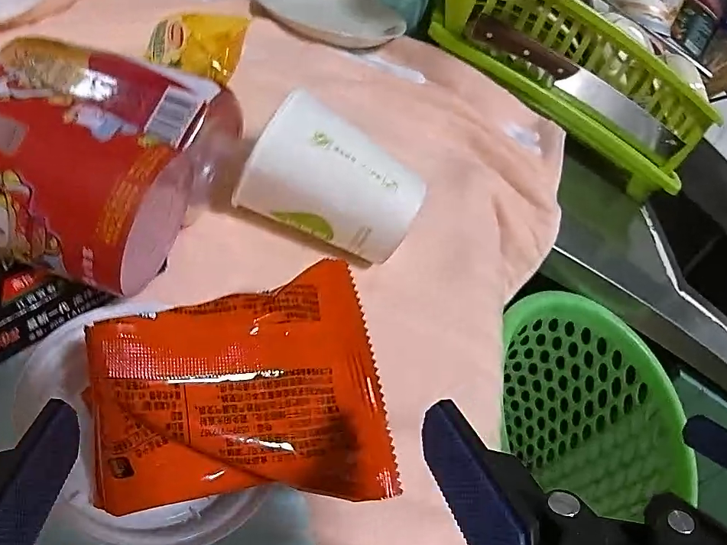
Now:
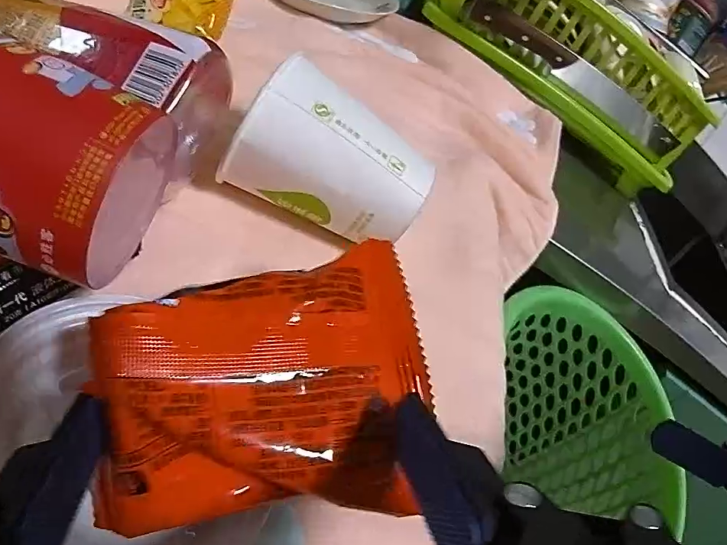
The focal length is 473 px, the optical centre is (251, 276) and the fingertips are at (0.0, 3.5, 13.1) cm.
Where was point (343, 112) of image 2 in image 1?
[341, 139]
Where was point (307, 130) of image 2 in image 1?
[308, 157]
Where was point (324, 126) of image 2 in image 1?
[323, 153]
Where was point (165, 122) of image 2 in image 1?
[182, 158]
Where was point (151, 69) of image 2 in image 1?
[169, 111]
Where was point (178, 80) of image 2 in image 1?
[193, 120]
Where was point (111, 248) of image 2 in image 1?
[141, 264]
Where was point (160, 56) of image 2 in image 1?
[177, 99]
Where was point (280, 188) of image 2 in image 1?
[287, 209]
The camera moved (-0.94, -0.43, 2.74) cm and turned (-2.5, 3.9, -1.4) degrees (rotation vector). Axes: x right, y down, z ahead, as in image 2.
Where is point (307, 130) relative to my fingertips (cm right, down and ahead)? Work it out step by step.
Match in image 1: (308, 157)
Lens distortion: small
Corrected for the turn = (308, 157) rotated by (2.5, -3.9, 1.4) degrees = (279, 137)
Parallax in x = 279 - 307 = -28 px
Pixels from centre = 279 - 251 = 28 px
Depth = (focal length * move right - pixels from centre * move ahead) / parallax = (473 * (-0.94) - 28 * 2.74) / (-28) = (-444.62 - 76.72) / (-28) = -521.34 / (-28) = 18.6 cm
Right of the camera: about 2.3 cm
Down from the camera: about -6.0 cm
Offset = (right, down, depth) - fingertips = (2.3, -6.0, 18.6) - (0.0, 3.5, 13.1) = (2.3, -9.5, 5.5) cm
Is that point where the fingertips would close? no
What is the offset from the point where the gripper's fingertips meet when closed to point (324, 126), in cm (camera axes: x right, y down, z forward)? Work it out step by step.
Match in image 1: (323, 153)
Lens distortion: small
Corrected for the turn = (323, 153) rotated by (2.5, -3.9, 1.4) degrees = (294, 133)
Parallax in x = 294 - 324 = -30 px
Pixels from centre = 294 - 251 = 43 px
Depth = (focal length * move right - pixels from centre * move ahead) / parallax = (473 * (-0.94) - 43 * 2.74) / (-30) = (-444.62 - 117.82) / (-30) = -562.44 / (-30) = 18.7 cm
Right of the camera: about 3.0 cm
Down from the camera: about -6.2 cm
Offset = (right, down, depth) - fingertips = (3.0, -6.2, 18.7) - (0.0, 3.5, 13.1) = (3.0, -9.7, 5.6) cm
Is that point where the fingertips would close? no
